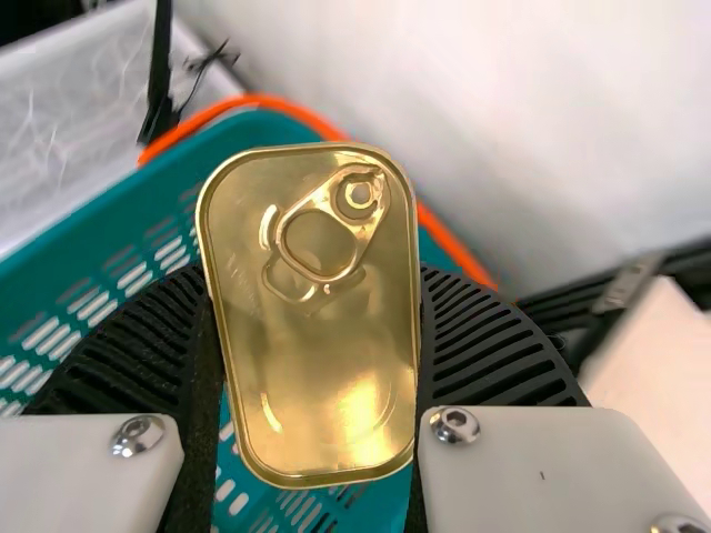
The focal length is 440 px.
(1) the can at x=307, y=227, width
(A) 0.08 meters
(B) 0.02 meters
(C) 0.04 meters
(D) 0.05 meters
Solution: D
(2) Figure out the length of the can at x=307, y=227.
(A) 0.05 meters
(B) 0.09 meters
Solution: B
